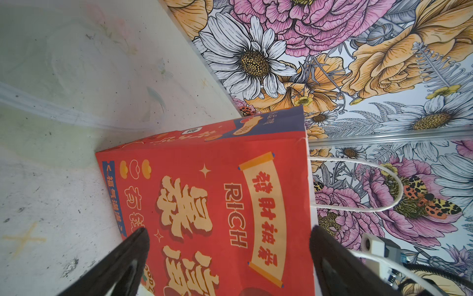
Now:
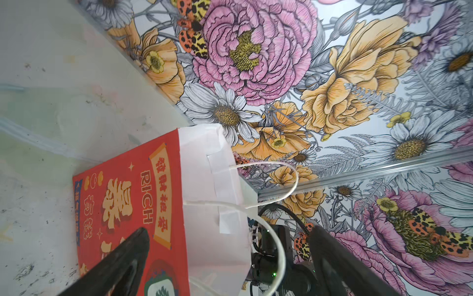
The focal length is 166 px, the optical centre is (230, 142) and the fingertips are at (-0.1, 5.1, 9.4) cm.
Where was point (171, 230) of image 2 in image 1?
[286, 270]
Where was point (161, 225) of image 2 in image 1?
[266, 257]
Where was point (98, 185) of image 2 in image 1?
[144, 177]
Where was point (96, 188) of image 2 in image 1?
[141, 180]
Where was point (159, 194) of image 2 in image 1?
[259, 220]
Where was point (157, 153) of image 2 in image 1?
[254, 163]
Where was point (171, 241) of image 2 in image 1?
[283, 280]
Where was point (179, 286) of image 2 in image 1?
out of view
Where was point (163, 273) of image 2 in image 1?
out of view
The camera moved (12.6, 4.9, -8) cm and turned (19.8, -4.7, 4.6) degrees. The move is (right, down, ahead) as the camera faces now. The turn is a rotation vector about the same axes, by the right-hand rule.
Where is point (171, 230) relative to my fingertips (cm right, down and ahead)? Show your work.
Same point in image 1: (286, 270)
Lens distortion: small
Without the rotation = (286, 270) rotated by (-19.8, 4.7, -4.6) degrees = (352, 403)
Shift in x = 352 - 171 = 181 px
Pixels from centre = 352 - 230 = 122 px
Depth = (focal length * move right - pixels from centre * move ahead) / shift = (166 * 12.6 - 122 * (-8)) / 181 = (2091.6 - (-976)) / 181 = 3067.6 / 181 = 16.9 cm
Right of the camera ~ -6.0 cm
Down from the camera ~ 8.4 cm
From the fingertips = (right, down, depth) - fingertips = (-6.0, 8.4, 16.9) - (-0.1, 5.1, 9.4) = (-5.9, 3.3, 7.5) cm
Between the fingers? no
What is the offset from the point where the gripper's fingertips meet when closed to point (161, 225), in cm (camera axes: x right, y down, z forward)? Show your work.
Same point in image 1: (266, 257)
Lens distortion: small
Without the rotation = (266, 257) rotated by (-19.8, 4.7, -4.6) degrees = (316, 375)
Shift in x = 316 - 161 = 155 px
Pixels from centre = 316 - 230 = 86 px
Depth = (focal length * move right - pixels from centre * move ahead) / shift = (166 * 12.6 - 86 * (-8)) / 155 = (2091.6 - (-688)) / 155 = 2779.6 / 155 = 17.9 cm
Right of the camera ~ -7.4 cm
Down from the camera ~ 8.4 cm
From the fingertips = (right, down, depth) - fingertips = (-7.4, 8.4, 17.9) - (-0.1, 5.1, 9.4) = (-7.3, 3.3, 8.5) cm
Between the fingers? no
